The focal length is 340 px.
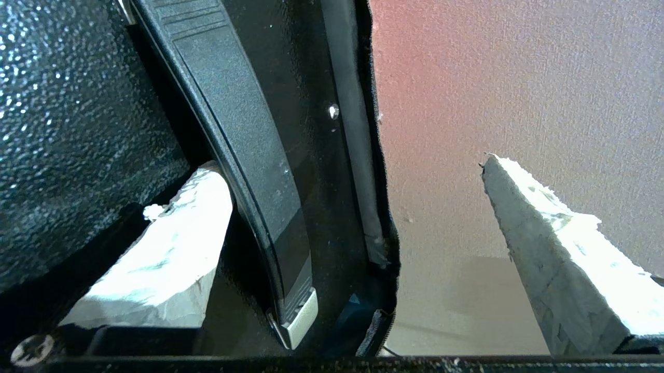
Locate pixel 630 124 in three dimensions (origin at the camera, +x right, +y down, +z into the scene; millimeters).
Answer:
(247, -53, 273)

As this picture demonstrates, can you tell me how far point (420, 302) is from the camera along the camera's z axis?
480 mm

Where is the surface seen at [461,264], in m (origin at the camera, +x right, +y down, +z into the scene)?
(0.161, 0.097, 0.417)

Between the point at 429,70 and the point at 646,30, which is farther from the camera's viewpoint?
the point at 429,70

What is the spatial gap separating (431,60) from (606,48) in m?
0.140

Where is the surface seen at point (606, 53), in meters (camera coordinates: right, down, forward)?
(0.218, -0.107, 0.262)

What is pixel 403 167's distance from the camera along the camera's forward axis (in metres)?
0.404

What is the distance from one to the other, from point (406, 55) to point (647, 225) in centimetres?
27.3

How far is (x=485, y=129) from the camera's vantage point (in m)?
0.335

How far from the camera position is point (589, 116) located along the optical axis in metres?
0.285

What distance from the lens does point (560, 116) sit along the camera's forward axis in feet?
0.973

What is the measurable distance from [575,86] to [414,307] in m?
0.349

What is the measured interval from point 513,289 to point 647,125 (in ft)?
0.703

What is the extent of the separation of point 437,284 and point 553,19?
32.6 centimetres

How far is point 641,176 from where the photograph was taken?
0.284 meters

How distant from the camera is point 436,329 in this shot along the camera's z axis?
19.10 inches

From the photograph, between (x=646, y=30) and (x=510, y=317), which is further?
(x=510, y=317)

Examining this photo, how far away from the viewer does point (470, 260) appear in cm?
40.7

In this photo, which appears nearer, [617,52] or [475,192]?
[617,52]

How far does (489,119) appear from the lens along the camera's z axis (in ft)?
1.081
